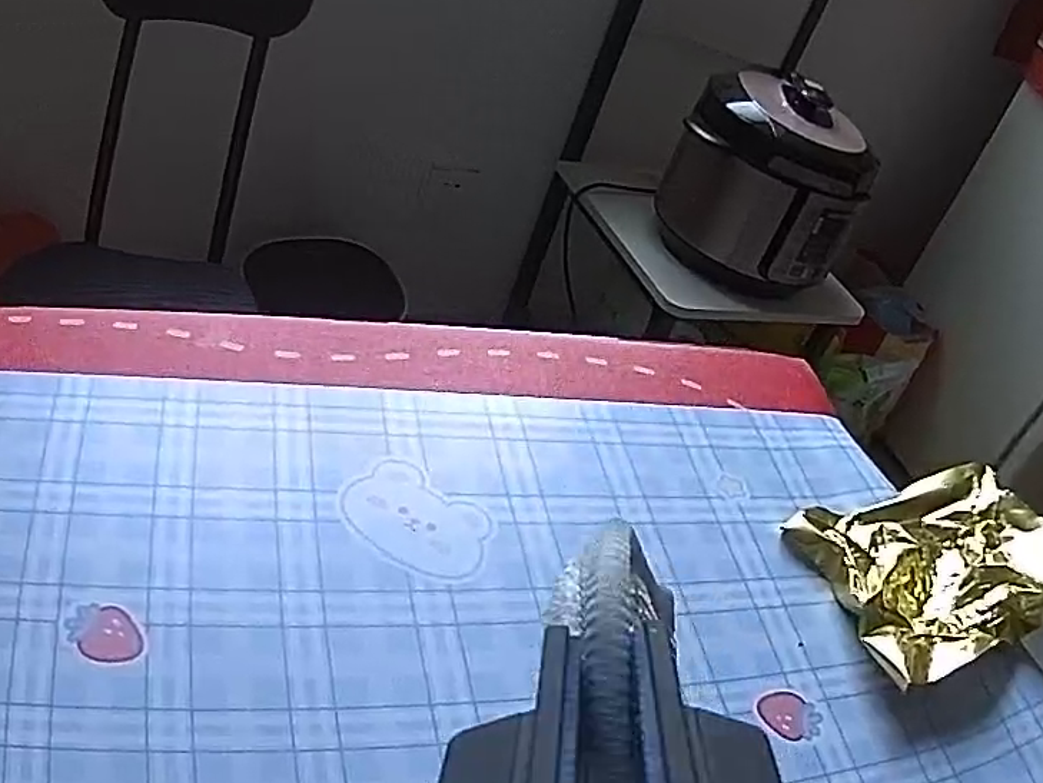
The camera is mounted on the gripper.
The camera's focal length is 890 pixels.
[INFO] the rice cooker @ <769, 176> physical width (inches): 10
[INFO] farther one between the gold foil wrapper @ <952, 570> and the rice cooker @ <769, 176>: rice cooker
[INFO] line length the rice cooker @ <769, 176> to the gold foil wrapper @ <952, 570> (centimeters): 78
